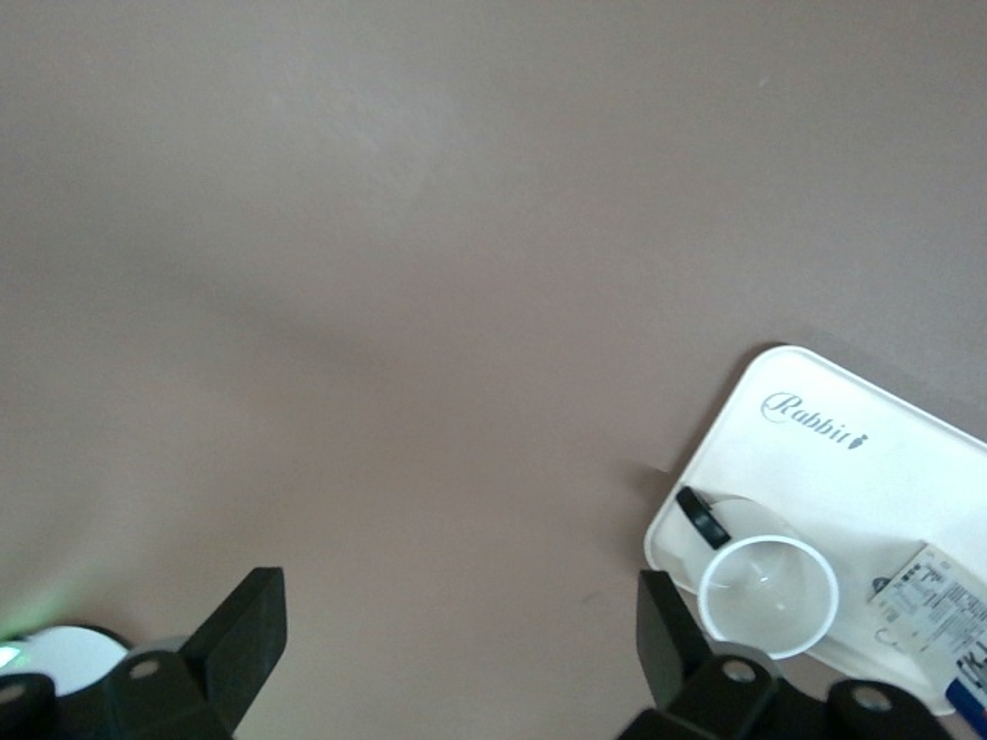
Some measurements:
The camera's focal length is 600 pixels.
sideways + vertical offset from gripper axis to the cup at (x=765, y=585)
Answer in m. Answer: right 0.23; down 0.14
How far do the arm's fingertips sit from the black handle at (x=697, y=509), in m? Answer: 0.32
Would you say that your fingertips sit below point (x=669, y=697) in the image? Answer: no
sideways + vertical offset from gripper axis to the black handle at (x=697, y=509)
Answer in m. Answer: right 0.16; down 0.06
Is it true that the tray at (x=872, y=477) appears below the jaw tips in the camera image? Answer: no
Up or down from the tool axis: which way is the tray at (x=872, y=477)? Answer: down
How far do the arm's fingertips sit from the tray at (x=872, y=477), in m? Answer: 0.45
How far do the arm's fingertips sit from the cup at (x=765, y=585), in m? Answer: 0.42
